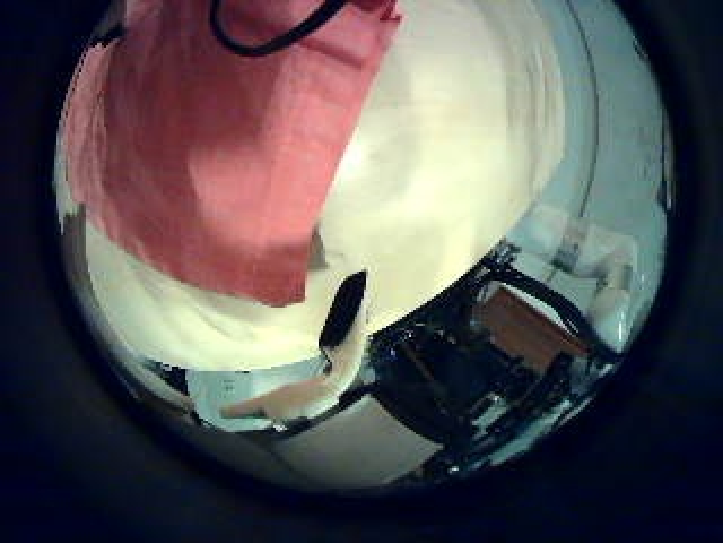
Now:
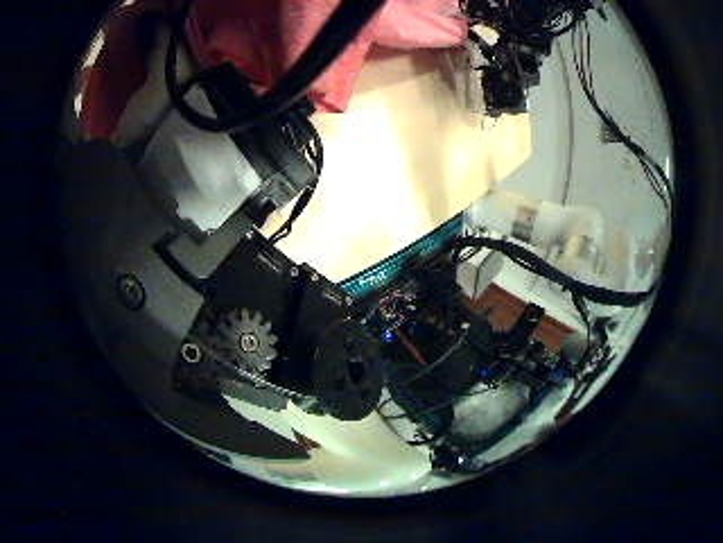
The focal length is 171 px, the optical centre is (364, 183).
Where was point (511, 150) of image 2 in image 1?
[551, 152]
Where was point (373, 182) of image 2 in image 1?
[388, 232]
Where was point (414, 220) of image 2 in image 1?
[447, 270]
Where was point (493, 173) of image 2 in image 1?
[537, 183]
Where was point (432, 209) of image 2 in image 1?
[473, 249]
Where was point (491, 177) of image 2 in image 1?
[534, 189]
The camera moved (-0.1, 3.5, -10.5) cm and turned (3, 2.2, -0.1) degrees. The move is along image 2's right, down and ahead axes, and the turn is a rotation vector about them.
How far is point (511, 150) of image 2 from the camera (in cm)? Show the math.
Match in image 1: (551, 152)
Lens distortion: too large to triangulate
Depth ~ 35.6 cm
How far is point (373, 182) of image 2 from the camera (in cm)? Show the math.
Match in image 1: (388, 232)
Lens distortion: small
Without the rotation = (388, 232) rotated by (-3, -2.2, 0.1) degrees = (382, 242)
Disparity in y = 242 - 182 = 60 px
Pixels from centre = 242 - 183 = 59 px
Depth = (focal length * move down - pixels from centre * move ahead) / disparity = (171 * 3.5 - 59 * (-10.5)) / 60 = (598.5 - (-619.5)) / 60 = 1218 / 60 = 20.3 cm
